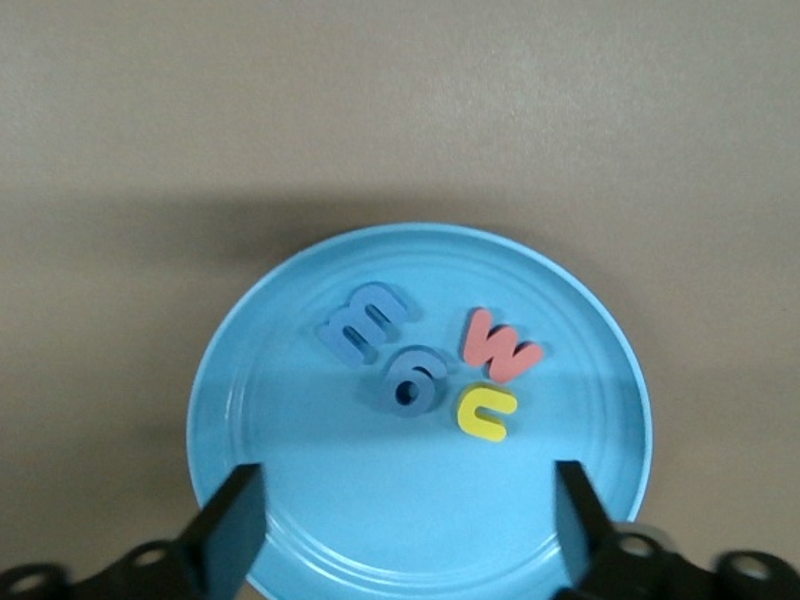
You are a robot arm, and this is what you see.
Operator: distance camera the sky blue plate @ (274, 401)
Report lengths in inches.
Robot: 9.6 inches or so.
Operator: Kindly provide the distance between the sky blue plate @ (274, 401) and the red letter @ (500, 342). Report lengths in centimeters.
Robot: About 10.3 centimeters apart.
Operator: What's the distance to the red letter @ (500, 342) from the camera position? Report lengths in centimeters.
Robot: Depth: 24.0 centimeters.
